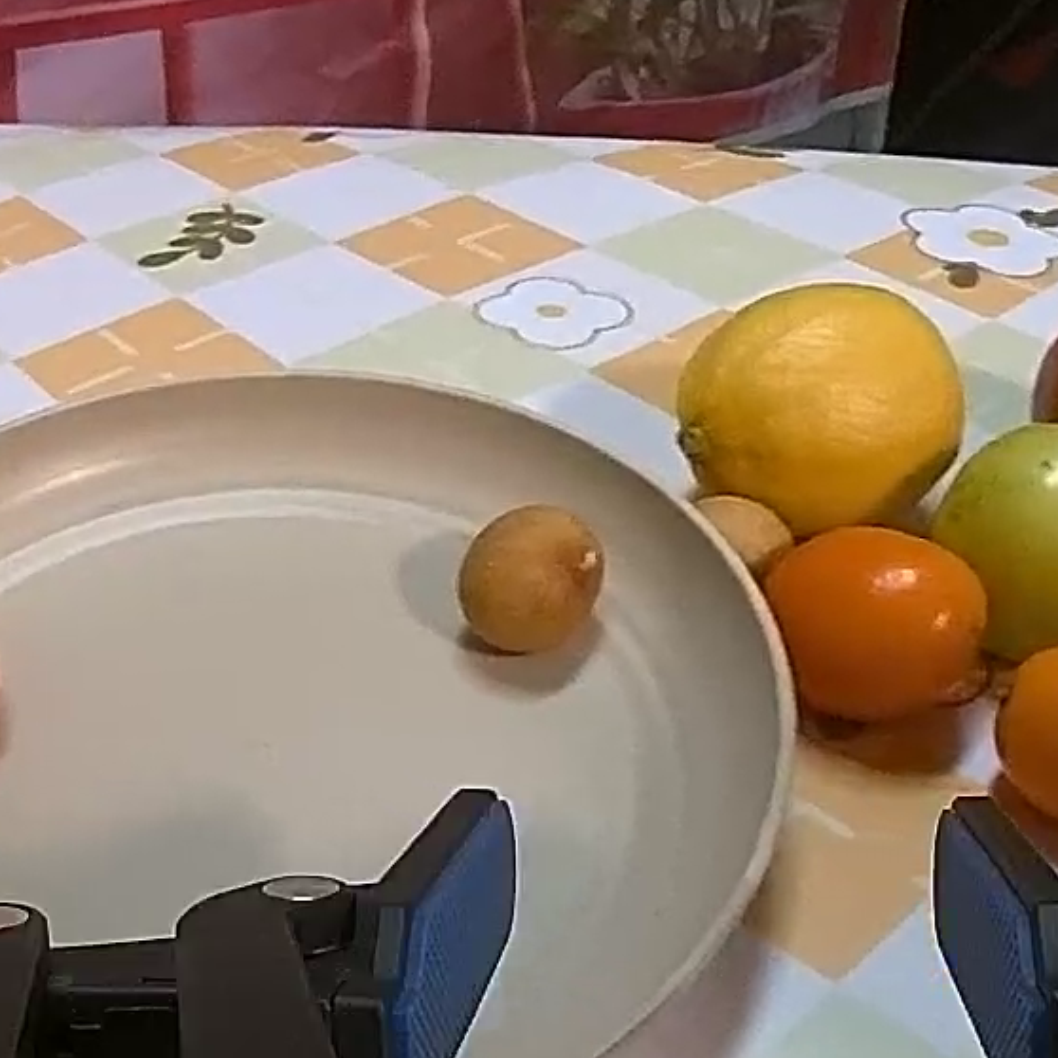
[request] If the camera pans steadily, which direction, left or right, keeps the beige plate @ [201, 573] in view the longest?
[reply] left
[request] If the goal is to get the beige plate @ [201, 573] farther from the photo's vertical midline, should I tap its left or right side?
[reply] right
